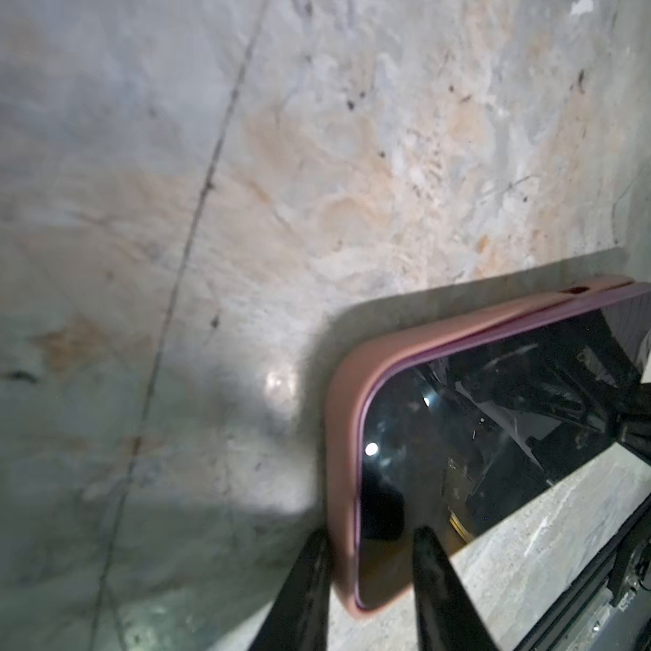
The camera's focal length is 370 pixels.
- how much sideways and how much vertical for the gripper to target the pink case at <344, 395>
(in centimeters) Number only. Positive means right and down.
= [-0.4, -4.3]
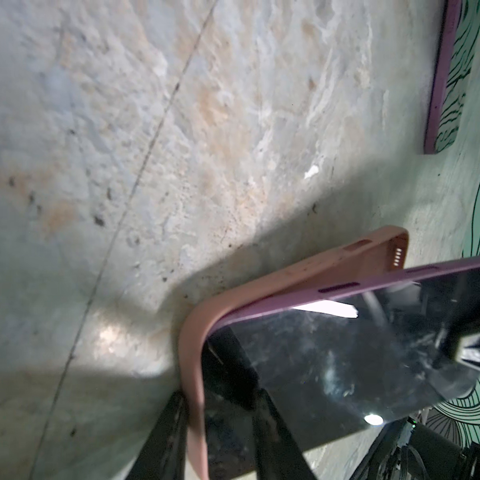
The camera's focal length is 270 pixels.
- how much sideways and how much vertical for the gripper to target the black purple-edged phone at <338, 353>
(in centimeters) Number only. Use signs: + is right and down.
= [4.8, -0.7]
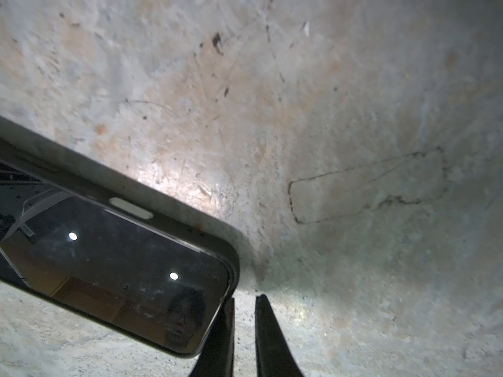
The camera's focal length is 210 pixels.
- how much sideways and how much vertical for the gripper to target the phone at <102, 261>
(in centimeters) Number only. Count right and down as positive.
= [-6.8, -1.0]
